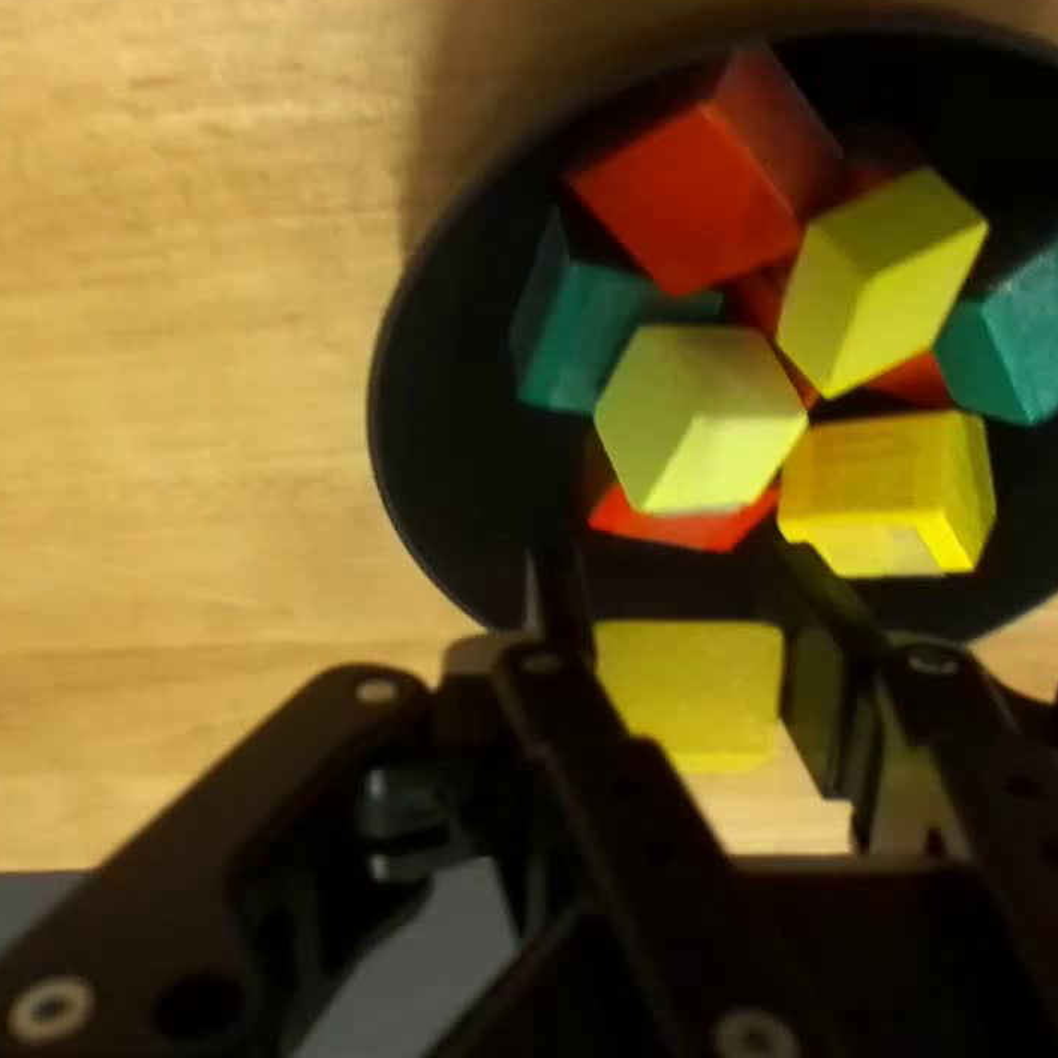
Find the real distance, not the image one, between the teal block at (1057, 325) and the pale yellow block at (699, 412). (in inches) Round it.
Straight line: 3 in.
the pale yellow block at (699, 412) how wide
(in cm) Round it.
Around 5 cm, I'd say.
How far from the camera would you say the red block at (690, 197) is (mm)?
That's 209 mm.
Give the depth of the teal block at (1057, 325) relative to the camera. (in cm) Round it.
Somewhere near 22 cm.
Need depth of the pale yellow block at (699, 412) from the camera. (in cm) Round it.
Around 23 cm.
